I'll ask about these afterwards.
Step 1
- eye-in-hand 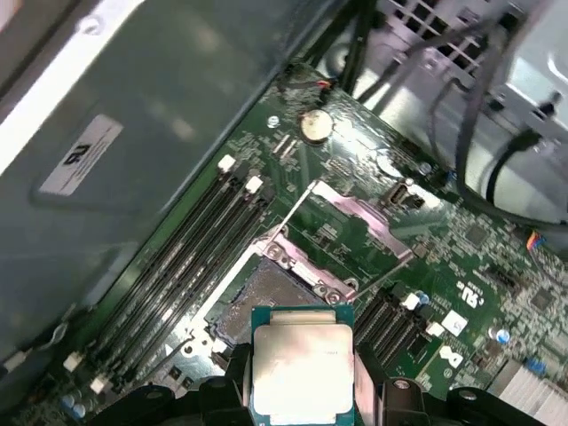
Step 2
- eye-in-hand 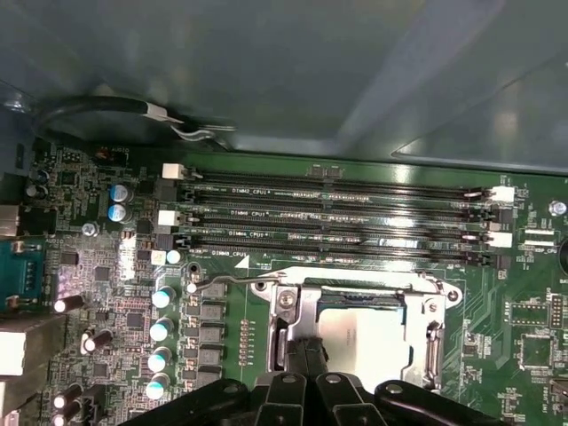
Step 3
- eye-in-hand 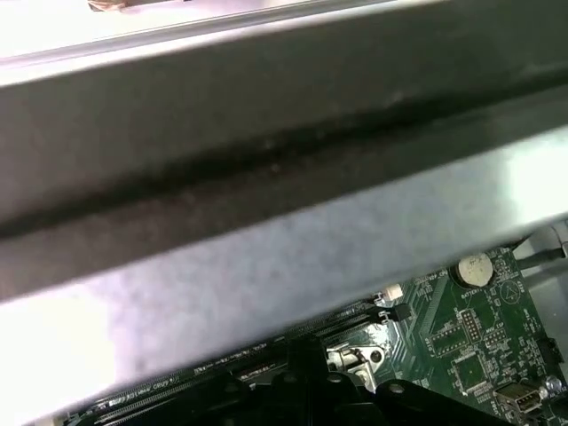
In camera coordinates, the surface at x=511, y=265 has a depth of 19cm.
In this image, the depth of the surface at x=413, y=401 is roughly 9cm.
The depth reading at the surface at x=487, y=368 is 18cm.
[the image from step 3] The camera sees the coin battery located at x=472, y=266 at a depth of 18cm.
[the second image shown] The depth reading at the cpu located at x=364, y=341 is 16cm.
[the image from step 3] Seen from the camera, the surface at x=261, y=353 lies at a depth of 16cm.
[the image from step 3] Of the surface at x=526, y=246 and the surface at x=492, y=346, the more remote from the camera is the surface at x=526, y=246.
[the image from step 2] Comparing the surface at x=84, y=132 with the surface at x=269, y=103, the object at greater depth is the surface at x=84, y=132.
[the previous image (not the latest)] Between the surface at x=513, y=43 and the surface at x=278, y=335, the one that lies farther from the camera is the surface at x=278, y=335.
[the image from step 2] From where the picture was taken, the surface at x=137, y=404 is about 16cm away.
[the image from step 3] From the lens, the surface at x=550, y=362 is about 18cm away.
